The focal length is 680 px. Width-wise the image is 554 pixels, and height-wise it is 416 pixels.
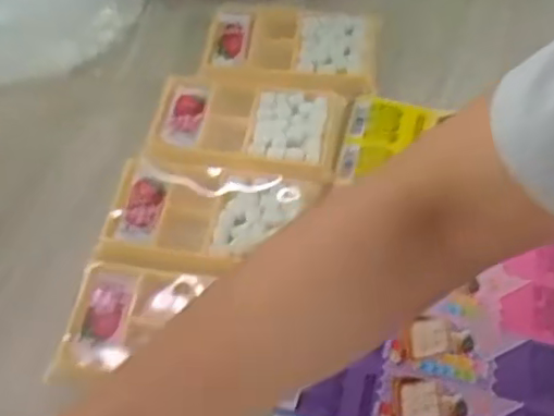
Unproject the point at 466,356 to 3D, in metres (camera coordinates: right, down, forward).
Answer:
(0.109, 0.086, 0.395)

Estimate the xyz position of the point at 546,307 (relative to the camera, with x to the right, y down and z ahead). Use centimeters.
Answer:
(16.4, 6.0, 41.7)

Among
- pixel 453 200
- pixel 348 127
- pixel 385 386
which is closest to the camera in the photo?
pixel 453 200

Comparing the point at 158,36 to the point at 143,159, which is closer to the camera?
the point at 143,159

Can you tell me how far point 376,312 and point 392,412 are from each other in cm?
10.1

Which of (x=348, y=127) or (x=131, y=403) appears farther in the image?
(x=348, y=127)

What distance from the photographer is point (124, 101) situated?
1.702ft

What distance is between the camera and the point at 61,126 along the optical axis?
515 millimetres

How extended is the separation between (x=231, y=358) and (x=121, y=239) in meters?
0.16

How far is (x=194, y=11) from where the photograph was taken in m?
0.56

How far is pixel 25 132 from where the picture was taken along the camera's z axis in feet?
1.67

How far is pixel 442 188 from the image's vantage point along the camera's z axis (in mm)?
287

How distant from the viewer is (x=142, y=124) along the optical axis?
518mm

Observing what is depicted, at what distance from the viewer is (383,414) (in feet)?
1.23

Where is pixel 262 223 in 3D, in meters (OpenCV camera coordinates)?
(-0.009, 0.010, 0.440)

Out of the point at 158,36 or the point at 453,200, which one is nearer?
the point at 453,200

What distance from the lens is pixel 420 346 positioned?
39.8 centimetres

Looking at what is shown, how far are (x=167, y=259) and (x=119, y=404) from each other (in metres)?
0.15

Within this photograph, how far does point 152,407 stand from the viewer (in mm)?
291

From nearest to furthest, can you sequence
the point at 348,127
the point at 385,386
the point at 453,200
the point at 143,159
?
the point at 453,200, the point at 385,386, the point at 143,159, the point at 348,127

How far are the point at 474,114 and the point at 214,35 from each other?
0.29 m

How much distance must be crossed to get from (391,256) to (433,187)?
34 mm
